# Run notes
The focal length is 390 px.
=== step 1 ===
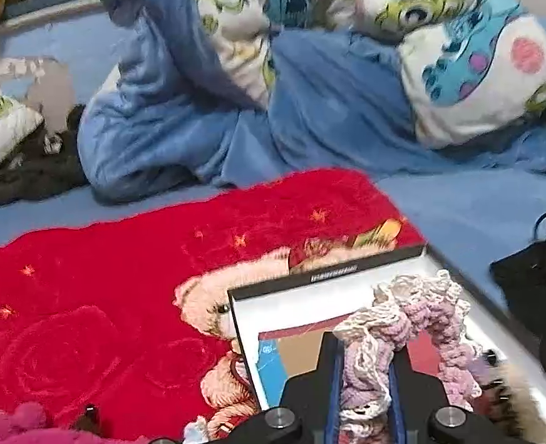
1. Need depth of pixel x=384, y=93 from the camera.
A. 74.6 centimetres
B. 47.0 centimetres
A.
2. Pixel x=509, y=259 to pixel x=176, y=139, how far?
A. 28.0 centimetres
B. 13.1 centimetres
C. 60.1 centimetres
C.
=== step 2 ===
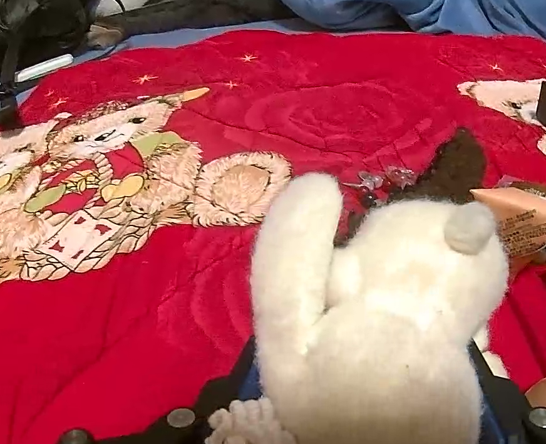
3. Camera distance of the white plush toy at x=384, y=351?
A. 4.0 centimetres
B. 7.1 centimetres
B.
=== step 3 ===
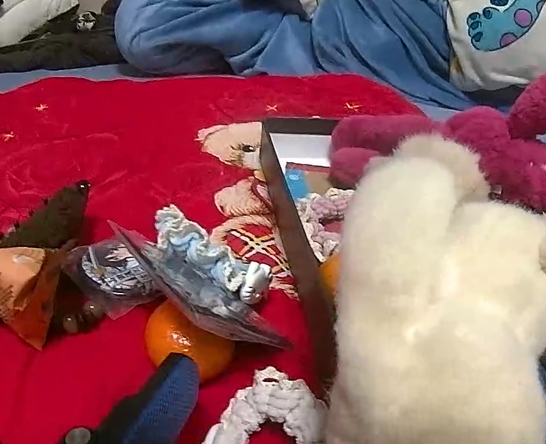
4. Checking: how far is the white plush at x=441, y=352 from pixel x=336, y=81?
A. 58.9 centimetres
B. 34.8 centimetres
A.
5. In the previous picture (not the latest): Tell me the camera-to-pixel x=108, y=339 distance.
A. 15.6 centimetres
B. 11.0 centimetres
A.
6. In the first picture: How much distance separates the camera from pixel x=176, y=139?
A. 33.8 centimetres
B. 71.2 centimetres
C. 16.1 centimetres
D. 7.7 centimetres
B.
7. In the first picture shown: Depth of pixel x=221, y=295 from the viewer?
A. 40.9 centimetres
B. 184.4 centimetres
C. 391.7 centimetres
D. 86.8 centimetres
A.
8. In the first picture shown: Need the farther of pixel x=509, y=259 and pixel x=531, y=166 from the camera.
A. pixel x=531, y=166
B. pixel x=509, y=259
A.
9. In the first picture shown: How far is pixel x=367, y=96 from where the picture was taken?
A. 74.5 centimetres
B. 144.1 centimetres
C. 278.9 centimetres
A.
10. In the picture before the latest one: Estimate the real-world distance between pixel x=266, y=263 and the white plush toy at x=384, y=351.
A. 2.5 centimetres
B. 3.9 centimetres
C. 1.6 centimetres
B.
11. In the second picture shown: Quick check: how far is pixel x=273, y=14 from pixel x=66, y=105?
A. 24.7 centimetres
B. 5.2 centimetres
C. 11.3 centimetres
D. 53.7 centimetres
D.
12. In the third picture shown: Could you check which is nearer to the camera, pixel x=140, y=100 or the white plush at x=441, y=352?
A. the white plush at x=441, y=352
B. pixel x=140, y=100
A.
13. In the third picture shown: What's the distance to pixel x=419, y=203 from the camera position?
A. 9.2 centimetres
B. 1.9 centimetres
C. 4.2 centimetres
A.
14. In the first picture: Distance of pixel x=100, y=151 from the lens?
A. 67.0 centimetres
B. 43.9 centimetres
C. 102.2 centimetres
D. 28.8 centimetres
A.
